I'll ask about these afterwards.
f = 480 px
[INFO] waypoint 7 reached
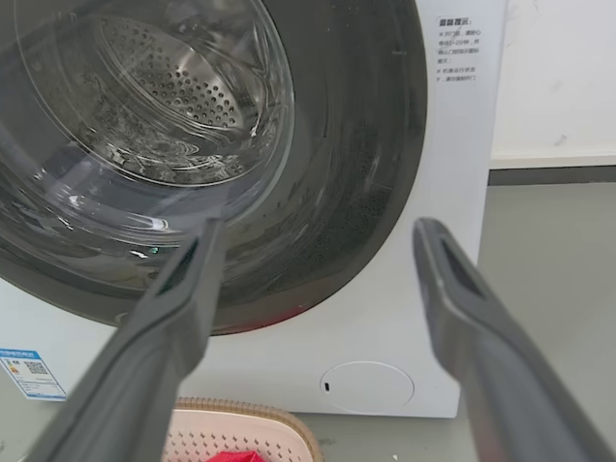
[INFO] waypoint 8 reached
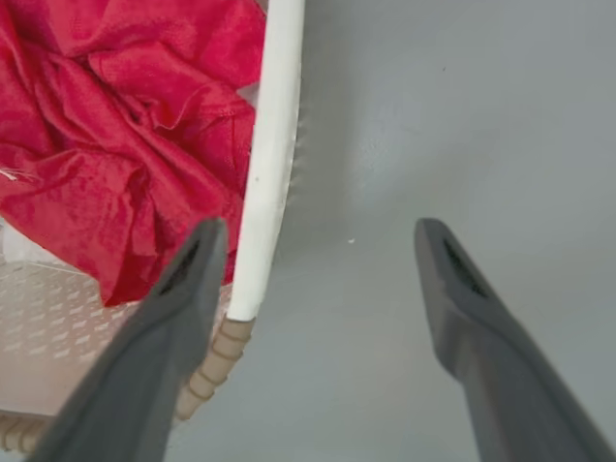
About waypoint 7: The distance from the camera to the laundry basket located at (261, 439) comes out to 537 millimetres.
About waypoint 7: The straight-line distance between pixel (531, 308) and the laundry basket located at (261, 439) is 482 millimetres.
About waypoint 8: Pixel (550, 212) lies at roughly 291 millimetres from the camera.
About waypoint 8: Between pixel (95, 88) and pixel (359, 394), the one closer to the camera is pixel (95, 88).
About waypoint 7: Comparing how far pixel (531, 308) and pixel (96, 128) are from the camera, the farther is pixel (531, 308).
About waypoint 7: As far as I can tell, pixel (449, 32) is 330 millimetres from the camera.
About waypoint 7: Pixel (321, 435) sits 648 millimetres from the camera.
